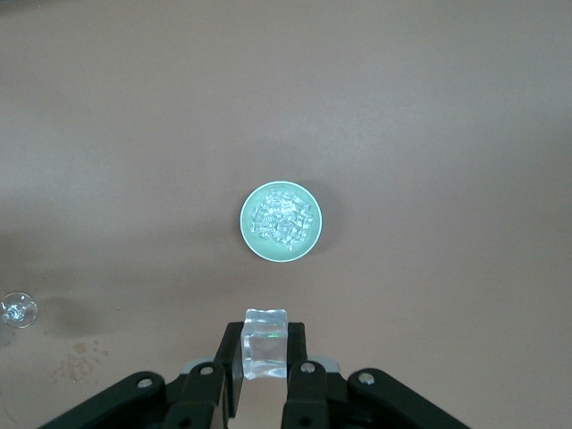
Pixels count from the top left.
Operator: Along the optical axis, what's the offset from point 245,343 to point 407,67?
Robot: Around 44.0 cm.
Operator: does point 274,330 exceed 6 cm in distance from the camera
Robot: Yes.
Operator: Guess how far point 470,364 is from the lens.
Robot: Around 64.6 cm.
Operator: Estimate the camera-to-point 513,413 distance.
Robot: Around 65.8 cm.
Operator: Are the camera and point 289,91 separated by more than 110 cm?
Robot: No.
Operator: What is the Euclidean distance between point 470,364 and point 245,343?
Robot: Around 66.0 cm.
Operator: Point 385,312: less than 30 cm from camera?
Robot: No.
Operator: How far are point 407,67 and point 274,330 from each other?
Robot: Around 57.1 cm.
